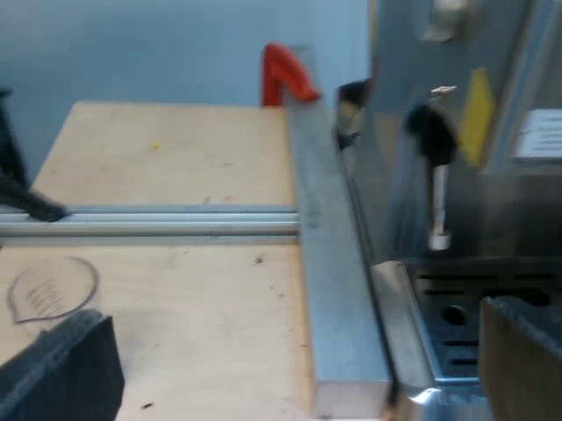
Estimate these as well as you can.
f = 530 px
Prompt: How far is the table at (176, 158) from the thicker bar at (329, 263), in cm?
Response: ~27.2 cm

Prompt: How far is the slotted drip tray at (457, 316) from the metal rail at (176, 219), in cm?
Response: ~26.6 cm

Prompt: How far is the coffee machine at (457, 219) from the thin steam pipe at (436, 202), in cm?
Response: ~3.0 cm

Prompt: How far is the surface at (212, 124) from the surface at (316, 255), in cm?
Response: ~30.8 cm

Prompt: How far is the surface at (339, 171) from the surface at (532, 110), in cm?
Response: ~31.6 cm

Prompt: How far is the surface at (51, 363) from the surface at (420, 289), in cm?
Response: ~35.7 cm

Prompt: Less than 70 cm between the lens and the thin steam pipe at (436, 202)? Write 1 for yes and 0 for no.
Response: 1

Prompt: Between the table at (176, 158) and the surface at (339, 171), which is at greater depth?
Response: The table at (176, 158)

